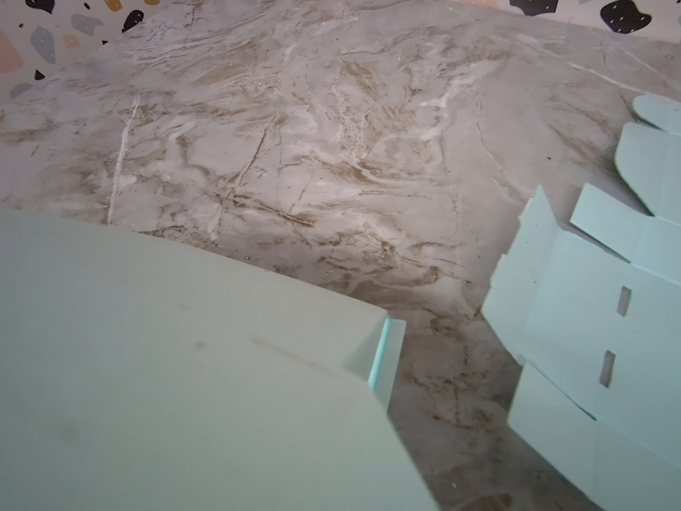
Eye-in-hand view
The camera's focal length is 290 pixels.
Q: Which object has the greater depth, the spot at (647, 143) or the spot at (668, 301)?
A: spot at (647, 143)
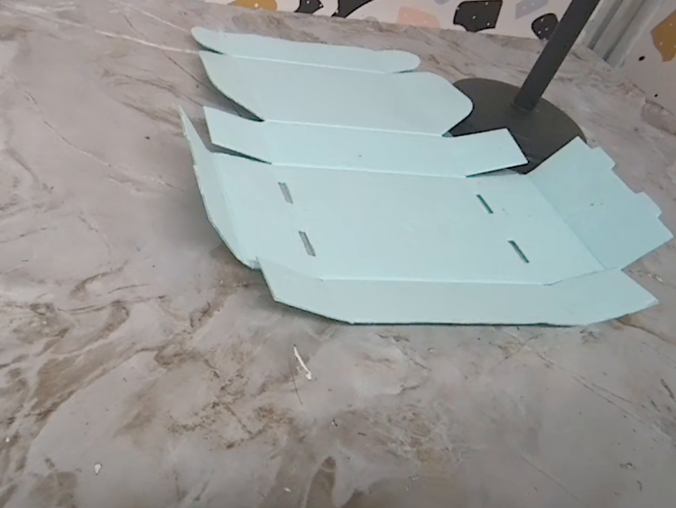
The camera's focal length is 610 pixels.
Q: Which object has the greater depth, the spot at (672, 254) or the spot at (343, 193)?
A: spot at (672, 254)
